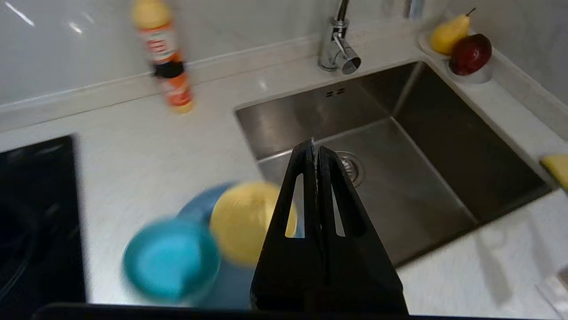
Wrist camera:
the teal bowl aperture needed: 12 cm.
